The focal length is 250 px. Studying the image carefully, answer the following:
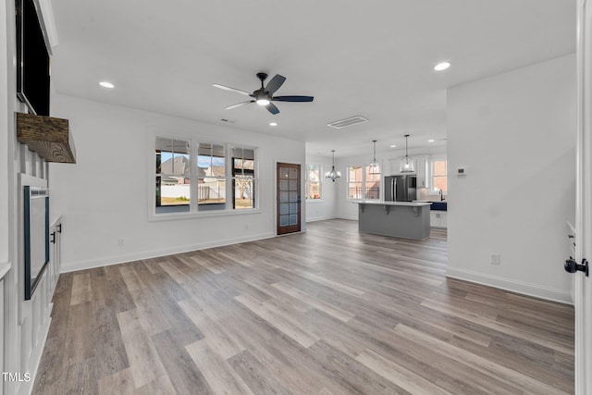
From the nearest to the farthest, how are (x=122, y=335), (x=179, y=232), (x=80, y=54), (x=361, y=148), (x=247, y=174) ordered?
(x=122, y=335) < (x=80, y=54) < (x=179, y=232) < (x=247, y=174) < (x=361, y=148)

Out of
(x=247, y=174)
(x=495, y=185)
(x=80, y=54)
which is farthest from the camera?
(x=247, y=174)

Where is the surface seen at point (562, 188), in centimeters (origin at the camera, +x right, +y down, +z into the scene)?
(295, -10, 280)

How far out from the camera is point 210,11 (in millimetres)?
2100

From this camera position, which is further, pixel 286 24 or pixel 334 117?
pixel 334 117

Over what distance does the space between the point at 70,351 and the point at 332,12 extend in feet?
11.2

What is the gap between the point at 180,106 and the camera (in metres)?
4.40

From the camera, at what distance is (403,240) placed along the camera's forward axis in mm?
6168

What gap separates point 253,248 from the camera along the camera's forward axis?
5422 millimetres

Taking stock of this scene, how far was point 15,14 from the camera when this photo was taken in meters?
1.23

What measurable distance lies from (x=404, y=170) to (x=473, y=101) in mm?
3070

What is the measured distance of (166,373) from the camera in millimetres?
1745

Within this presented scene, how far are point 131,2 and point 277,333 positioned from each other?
294cm

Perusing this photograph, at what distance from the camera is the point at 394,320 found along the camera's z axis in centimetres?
241

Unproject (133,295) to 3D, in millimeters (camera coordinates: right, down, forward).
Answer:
(-1936, 1170, 3027)

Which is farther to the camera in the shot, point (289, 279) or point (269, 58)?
point (289, 279)

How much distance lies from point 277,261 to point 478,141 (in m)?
3.45

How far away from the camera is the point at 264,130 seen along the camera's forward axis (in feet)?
20.4

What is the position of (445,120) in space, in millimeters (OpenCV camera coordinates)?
(3120, -1604, 5301)

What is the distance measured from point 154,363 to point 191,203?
3.80 m

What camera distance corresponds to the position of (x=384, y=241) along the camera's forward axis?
239 inches

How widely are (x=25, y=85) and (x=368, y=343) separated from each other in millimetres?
2798
